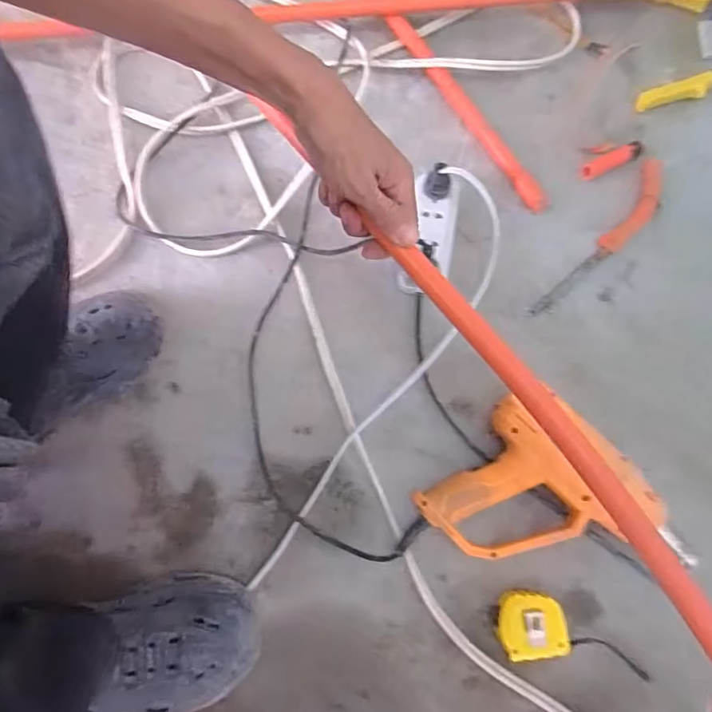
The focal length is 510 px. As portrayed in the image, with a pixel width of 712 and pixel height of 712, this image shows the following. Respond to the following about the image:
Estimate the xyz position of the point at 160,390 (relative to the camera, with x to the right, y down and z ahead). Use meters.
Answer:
(-0.227, 0.040, 0.594)

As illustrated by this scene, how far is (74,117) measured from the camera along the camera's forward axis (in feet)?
2.32

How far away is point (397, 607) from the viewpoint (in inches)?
21.16

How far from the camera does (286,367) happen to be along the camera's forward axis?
60.0cm

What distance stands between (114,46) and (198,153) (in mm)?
212

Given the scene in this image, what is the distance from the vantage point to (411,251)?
0.41 metres

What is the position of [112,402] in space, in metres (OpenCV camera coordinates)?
(-0.282, 0.054, 0.592)

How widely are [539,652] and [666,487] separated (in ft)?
0.77

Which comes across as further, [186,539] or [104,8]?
[186,539]

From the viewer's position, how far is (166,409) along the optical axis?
59.3 centimetres

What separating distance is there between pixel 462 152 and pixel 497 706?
0.65m

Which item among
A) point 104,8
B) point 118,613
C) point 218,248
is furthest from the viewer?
point 218,248

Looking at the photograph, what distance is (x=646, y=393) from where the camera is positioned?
2.016 ft

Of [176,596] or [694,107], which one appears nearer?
[176,596]

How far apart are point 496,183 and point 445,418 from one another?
318 millimetres

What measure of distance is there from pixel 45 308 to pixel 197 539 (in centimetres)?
28.7

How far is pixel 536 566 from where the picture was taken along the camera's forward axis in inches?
21.48

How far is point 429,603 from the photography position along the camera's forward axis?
53.5cm

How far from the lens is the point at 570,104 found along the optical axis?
0.71m

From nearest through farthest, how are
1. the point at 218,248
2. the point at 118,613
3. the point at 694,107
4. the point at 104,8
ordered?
the point at 104,8 < the point at 118,613 < the point at 218,248 < the point at 694,107

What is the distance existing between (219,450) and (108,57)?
570 mm

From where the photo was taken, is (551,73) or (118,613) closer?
(118,613)

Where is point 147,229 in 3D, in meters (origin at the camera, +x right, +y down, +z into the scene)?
(-0.262, -0.159, 0.642)
